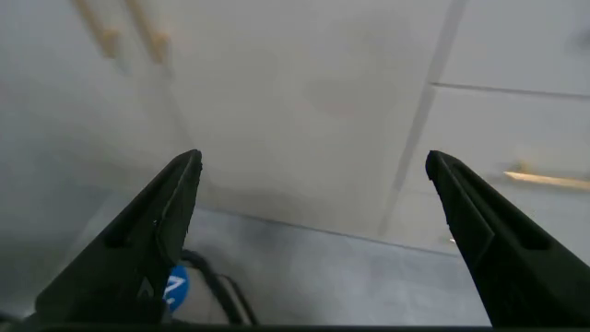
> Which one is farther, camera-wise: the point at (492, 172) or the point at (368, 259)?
point at (368, 259)
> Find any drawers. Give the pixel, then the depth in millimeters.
(516, 138), 432 mm
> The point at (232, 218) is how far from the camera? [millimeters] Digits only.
853
